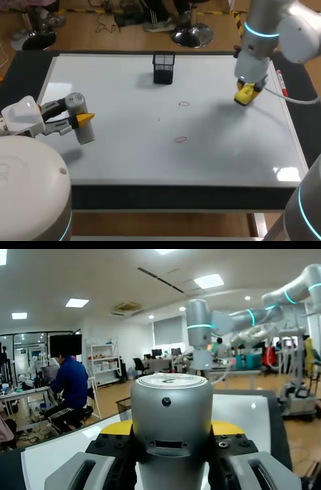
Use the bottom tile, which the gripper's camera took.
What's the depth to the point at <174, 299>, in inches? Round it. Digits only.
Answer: 163
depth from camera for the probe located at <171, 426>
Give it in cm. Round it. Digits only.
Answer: 7
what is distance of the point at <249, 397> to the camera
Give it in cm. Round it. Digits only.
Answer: 60
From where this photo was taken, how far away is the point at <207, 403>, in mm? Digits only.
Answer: 77
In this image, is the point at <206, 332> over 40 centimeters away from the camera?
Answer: yes
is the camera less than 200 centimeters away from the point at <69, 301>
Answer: no
